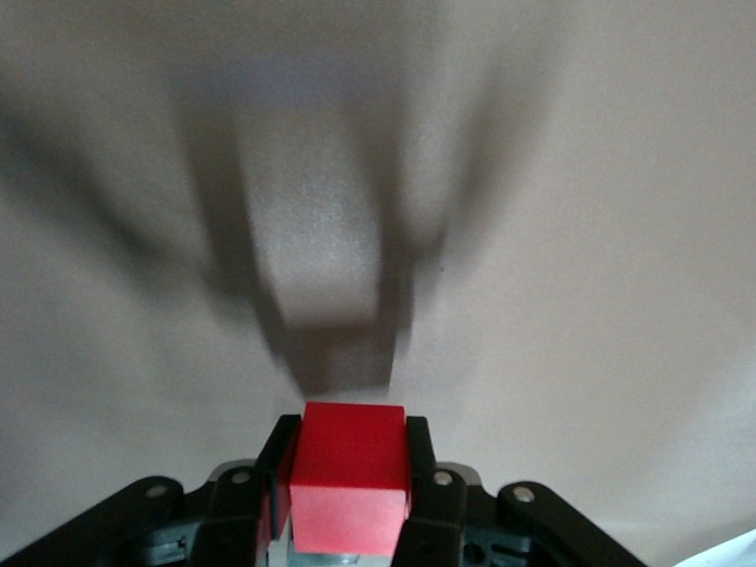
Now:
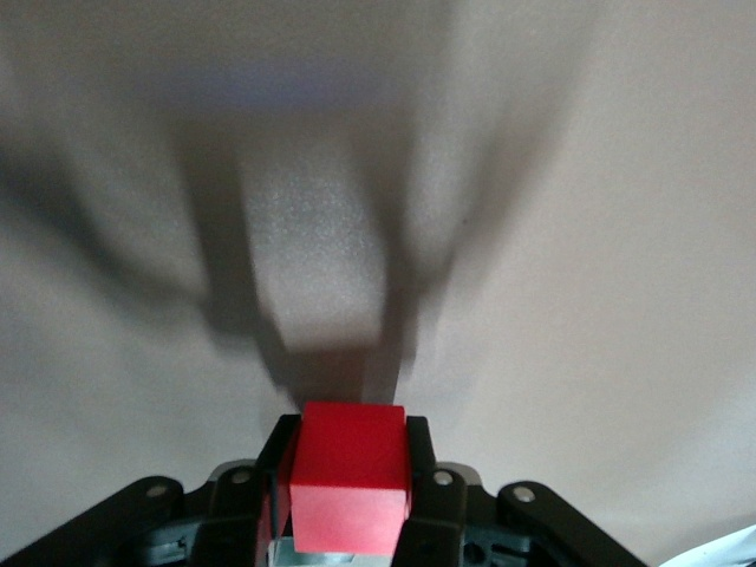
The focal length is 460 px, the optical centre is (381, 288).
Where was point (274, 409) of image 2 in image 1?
[277, 398]
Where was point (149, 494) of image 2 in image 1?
on the gripper
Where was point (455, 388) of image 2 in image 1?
[451, 379]
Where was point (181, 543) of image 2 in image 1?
on the gripper
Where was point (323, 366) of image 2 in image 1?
[325, 357]
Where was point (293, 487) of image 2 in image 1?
on the gripper
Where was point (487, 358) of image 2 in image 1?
[480, 348]
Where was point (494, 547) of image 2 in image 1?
on the gripper
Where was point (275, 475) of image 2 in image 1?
on the gripper
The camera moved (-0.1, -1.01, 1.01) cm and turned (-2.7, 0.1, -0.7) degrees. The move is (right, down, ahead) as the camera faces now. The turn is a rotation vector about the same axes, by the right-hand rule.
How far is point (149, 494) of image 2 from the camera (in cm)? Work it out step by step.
In image 1: it moves with the camera, so can't triangulate
Estimated depth ≈ 10.7 cm
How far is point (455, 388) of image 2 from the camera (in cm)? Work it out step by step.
In image 1: (451, 379)
Lens distortion: small
Without the rotation = (451, 379) rotated by (2.7, -0.1, 0.7) degrees = (449, 357)
Parallax in y = 357 − 388 = -31 px
Pixels from centre = 357 − 288 = 69 px
Depth = (focal length × move down − pixels from centre × move ahead) / parallax = (460 × (-1.01) − 69 × 1.01) / (-31) = (-464.6 − 69.69) / (-31) = -534.29 / (-31) = 17.2 cm
